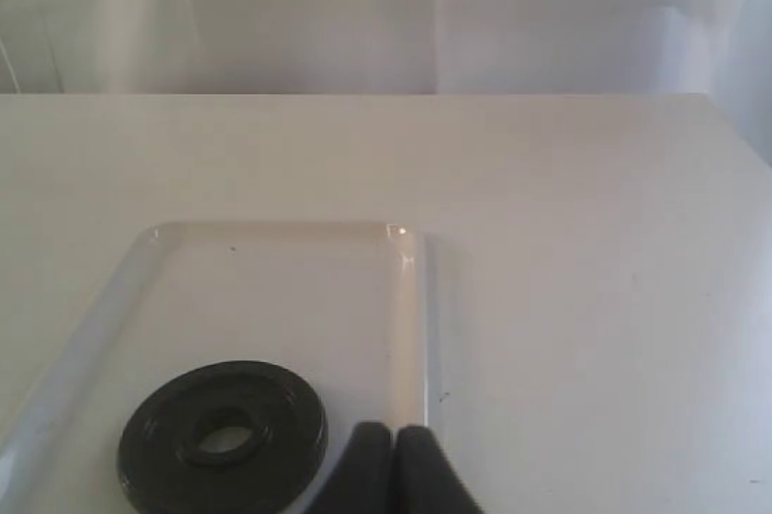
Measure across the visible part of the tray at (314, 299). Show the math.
Real size ≈ 20.5 cm
Edges: (31, 393), (427, 393)
Apparent size = 427 − 31 = 396 px
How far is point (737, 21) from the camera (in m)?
0.62
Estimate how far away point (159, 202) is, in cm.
53.4
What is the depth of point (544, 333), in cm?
39.5
